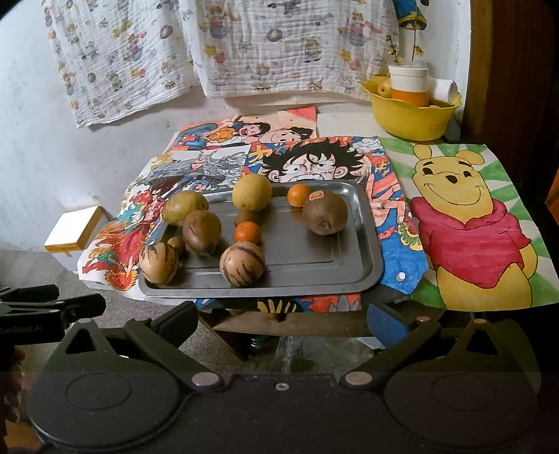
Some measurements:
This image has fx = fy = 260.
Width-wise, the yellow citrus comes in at 6 centimeters.
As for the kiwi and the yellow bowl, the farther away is the yellow bowl.
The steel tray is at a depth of 28 centimeters.
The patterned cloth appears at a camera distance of 45 centimeters.
